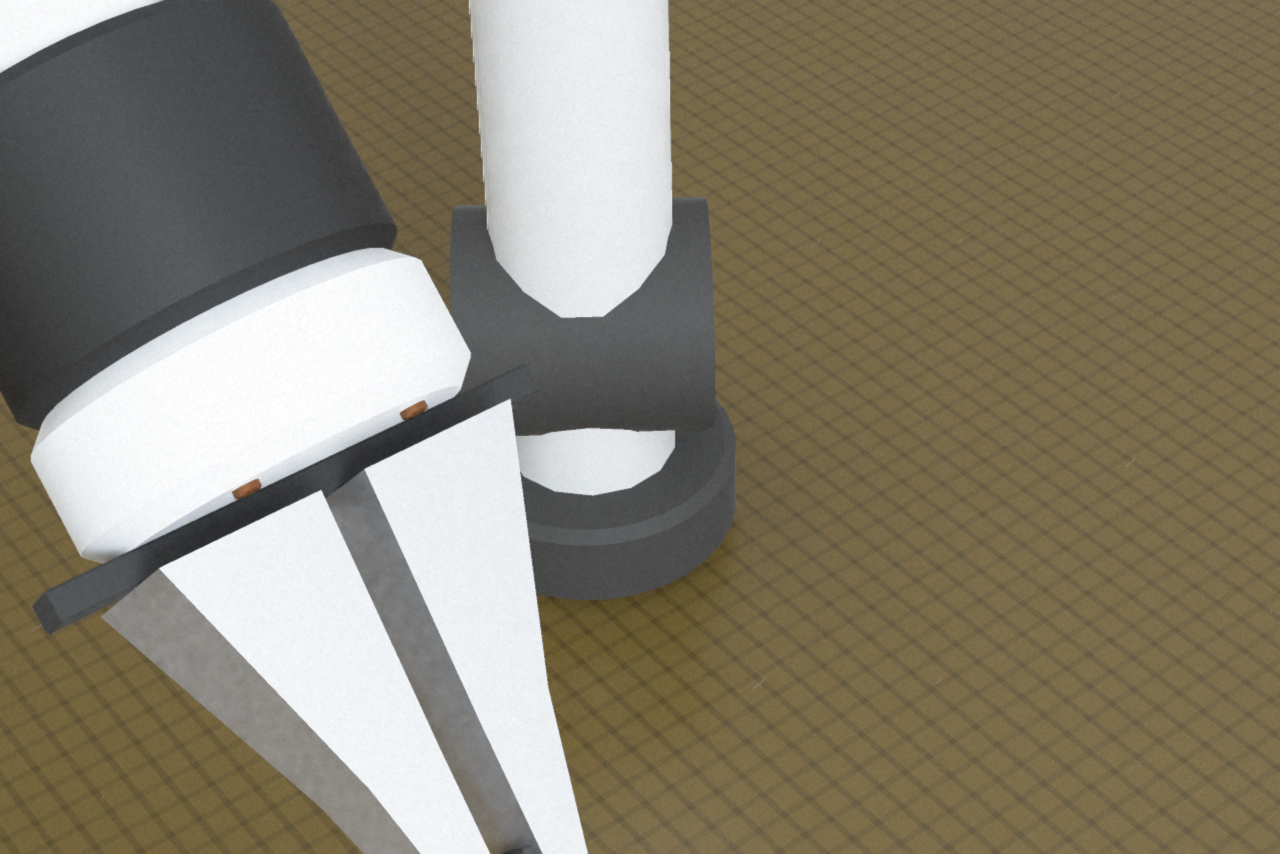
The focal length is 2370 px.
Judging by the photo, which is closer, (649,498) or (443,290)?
(649,498)

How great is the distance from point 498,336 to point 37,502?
0.223 meters

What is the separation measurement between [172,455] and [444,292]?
24.82 inches

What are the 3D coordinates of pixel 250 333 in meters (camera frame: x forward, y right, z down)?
(0.382, -0.063, -0.015)

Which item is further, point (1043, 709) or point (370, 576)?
point (1043, 709)

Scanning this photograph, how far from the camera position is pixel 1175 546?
879 millimetres

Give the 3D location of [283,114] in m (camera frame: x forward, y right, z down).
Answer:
(0.399, -0.060, -0.053)

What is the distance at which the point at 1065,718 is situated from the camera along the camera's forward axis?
2.674 feet

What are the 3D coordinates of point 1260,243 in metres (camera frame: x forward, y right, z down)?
(1.021, 0.267, -0.079)

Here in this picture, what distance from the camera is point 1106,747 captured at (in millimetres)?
805

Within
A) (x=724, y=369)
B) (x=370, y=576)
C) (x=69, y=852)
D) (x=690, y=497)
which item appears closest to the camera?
(x=370, y=576)

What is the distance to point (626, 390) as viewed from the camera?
0.813m

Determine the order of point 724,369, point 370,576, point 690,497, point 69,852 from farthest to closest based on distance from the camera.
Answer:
point 724,369, point 690,497, point 69,852, point 370,576

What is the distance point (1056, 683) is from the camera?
82.8cm

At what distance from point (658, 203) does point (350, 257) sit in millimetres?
398

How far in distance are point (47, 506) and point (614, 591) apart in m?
0.227

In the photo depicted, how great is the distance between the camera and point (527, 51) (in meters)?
0.735

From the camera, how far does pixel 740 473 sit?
0.916 meters

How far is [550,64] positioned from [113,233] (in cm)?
36.6

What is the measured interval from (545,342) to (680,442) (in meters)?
0.094

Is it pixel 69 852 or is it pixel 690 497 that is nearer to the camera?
pixel 69 852

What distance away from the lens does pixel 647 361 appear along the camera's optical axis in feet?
2.649

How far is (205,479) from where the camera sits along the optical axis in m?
0.382
